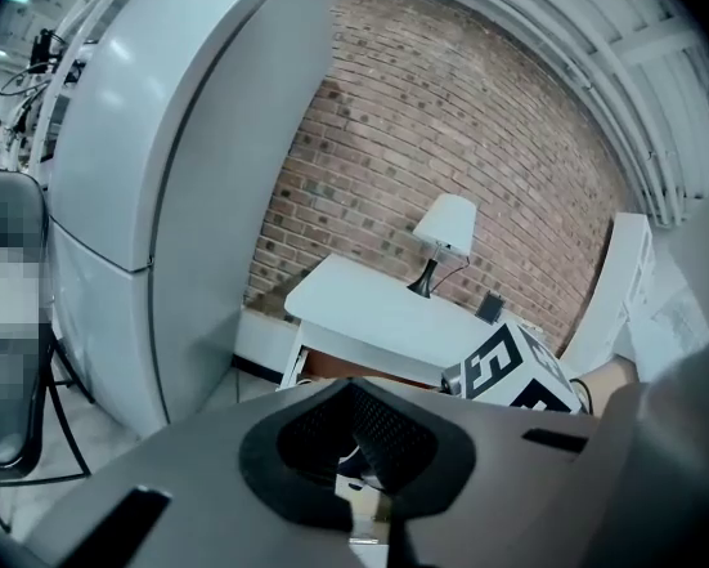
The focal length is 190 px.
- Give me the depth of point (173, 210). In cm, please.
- 25.9 cm
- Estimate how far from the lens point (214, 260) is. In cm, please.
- 45.9 cm
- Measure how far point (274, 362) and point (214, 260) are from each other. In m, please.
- 0.634 m
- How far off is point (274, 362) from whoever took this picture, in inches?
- 35.1 in
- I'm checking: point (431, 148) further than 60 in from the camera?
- no
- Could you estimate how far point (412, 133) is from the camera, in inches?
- 26.8 in
